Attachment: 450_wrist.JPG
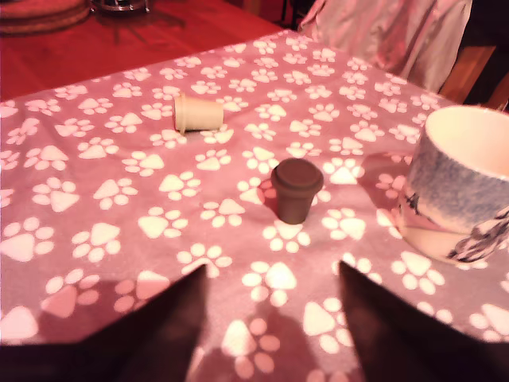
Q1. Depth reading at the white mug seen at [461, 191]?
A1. 0.204 metres

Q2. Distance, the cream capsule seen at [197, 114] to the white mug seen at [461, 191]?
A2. 0.220 metres

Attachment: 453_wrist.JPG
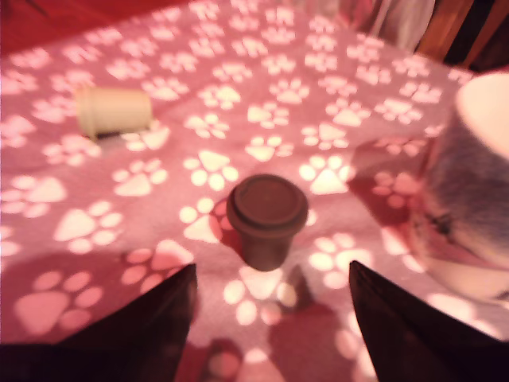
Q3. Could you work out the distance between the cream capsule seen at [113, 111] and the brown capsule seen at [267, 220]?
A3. 0.138 metres

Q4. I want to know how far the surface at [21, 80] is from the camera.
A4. 0.279 metres

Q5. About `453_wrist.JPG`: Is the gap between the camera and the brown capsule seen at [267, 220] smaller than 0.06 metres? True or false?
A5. False

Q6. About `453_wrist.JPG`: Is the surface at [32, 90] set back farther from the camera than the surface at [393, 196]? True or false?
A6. True

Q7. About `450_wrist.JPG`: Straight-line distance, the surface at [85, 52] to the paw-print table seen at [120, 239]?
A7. 0.328 metres

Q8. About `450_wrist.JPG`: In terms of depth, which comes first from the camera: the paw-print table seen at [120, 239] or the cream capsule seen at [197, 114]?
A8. The paw-print table

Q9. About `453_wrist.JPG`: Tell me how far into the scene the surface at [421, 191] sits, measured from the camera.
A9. 0.178 metres

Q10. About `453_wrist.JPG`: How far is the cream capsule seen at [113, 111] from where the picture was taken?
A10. 0.225 metres

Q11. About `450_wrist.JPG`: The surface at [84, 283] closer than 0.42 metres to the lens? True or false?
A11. True

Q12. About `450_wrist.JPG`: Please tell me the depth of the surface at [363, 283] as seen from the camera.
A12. 0.107 metres

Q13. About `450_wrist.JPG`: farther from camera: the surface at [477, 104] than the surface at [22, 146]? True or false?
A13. True

